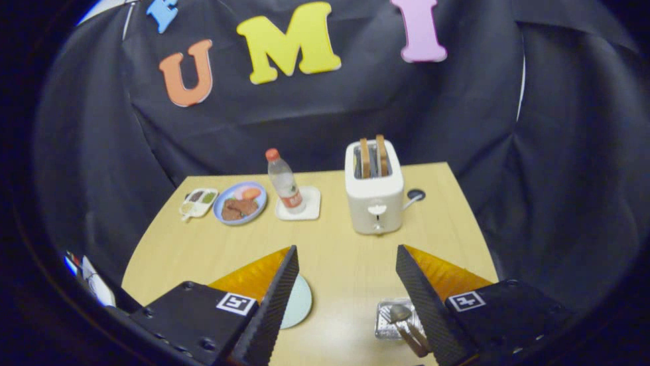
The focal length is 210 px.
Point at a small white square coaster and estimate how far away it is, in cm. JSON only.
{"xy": [309, 207], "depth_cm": 60.7}
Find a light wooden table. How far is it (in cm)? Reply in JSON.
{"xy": [342, 246], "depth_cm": 48.1}
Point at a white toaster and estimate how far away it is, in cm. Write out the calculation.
Position in the image: (375, 186)
Edge pixels: (346, 191), (403, 180)
Size in pixels = sqrt((403 - 346)**2 + (191 - 180)**2) = 58 px
Physical size ~ 11.9 cm
Depth = focal length * physical size / size in pixels = 210 * 11.9 / 58 = 43.1 cm
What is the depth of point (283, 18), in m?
0.56
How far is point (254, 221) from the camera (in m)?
0.57
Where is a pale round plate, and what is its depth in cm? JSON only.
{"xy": [301, 303], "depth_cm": 33.6}
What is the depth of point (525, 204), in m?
0.58
